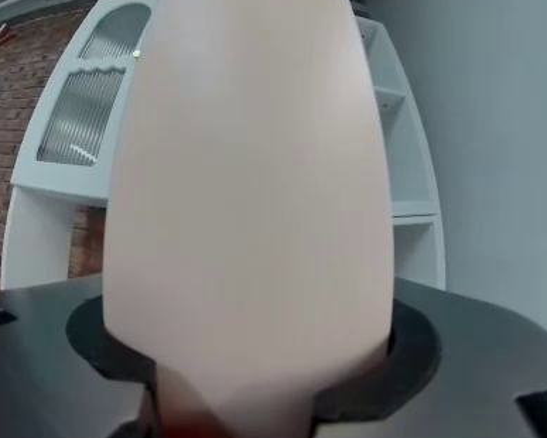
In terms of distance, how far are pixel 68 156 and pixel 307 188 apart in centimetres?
50.4

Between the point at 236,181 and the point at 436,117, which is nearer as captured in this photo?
the point at 236,181

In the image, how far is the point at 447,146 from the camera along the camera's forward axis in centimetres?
63.1

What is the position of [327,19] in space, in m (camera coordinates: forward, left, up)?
(0.063, -0.025, 0.080)

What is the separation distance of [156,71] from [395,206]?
1.625 ft

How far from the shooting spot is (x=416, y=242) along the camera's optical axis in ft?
1.657

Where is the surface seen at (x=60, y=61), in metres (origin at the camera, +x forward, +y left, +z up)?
(0.296, 0.564, 0.374)

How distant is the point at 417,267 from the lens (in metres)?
0.501

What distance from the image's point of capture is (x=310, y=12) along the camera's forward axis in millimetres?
61

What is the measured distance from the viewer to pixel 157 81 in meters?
0.054

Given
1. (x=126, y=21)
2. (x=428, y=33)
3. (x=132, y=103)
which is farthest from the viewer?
(x=428, y=33)

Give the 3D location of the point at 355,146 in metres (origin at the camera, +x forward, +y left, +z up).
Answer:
(0.066, -0.027, 0.023)

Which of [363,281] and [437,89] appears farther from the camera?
[437,89]

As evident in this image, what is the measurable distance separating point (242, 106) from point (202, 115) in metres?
0.013

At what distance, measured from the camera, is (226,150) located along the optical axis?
0.193ft

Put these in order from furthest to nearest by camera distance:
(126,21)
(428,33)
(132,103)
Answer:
(428,33) > (126,21) > (132,103)

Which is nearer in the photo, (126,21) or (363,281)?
(363,281)

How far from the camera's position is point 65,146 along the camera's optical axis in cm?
31.1

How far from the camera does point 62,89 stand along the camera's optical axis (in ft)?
1.004

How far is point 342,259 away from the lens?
2.61 inches

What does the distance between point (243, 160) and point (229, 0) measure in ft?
0.228

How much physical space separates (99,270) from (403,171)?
95.9 centimetres

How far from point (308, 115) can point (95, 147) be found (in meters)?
0.458
